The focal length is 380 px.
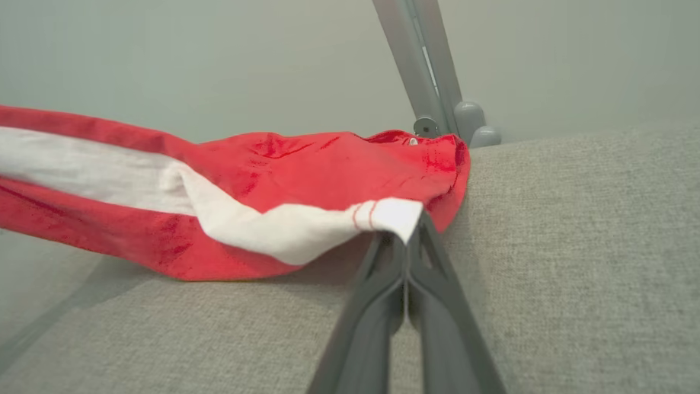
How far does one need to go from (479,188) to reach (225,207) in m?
0.126

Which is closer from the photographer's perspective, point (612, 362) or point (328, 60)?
point (612, 362)

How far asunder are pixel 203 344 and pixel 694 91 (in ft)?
1.697

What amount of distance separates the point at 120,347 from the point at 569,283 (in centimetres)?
20.1

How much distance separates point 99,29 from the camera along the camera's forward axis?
21.90 inches

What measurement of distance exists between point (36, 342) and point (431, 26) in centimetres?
43.6

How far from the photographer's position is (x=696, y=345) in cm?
9.0

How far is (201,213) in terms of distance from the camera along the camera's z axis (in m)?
0.198

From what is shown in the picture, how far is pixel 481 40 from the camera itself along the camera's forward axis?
16.24 inches

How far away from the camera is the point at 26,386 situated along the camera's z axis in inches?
7.84

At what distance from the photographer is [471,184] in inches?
7.16

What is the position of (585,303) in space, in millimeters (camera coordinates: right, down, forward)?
(75, 34, 112)

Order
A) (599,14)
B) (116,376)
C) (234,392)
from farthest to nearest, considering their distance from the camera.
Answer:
1. (599,14)
2. (116,376)
3. (234,392)

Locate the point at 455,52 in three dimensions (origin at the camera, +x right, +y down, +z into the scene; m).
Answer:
(0.126, -0.172, 0.432)

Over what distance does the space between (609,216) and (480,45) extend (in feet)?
1.122

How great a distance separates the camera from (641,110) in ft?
1.313

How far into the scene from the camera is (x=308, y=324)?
5.96 inches

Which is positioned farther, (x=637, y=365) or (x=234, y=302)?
(x=234, y=302)

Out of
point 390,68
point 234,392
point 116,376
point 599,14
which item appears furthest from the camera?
point 390,68

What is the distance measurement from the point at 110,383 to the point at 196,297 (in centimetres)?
4.8

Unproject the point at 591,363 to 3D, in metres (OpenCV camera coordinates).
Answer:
(0.068, 0.047, 0.098)

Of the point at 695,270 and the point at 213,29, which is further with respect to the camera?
the point at 213,29

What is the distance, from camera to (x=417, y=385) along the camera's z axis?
11.8 centimetres
